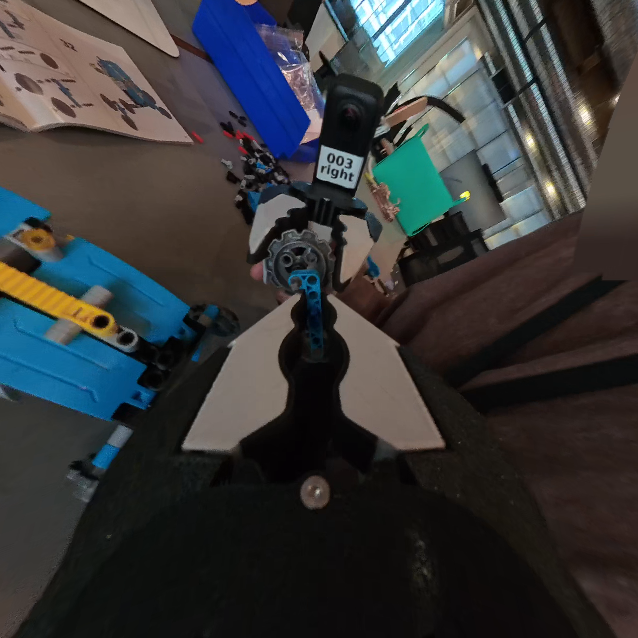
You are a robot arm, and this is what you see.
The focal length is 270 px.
Which sits closer to the camera, the point at [291, 410] or the point at [181, 531], in this frame? Tell me briefly.
Pretty sure it's the point at [181, 531].
Would you say the point at [312, 284] sits under 20 centimeters away from the camera?
Yes
What is the true 3D distance from the point at [181, 531] to the point at [196, 55]? Tell me briefly.
Roughly 67 centimeters in a straight line.
Who is nearer to the camera, the point at [196, 55] or the point at [341, 10]? Tell me briefly.
That would be the point at [196, 55].
Find the distance between the point at [114, 44] and the camera. Tell me briefly.
I'd say 32 centimeters.
what is distance of the point at [600, 425] to the camera
Tell me briefly.
Close to 17 centimeters.
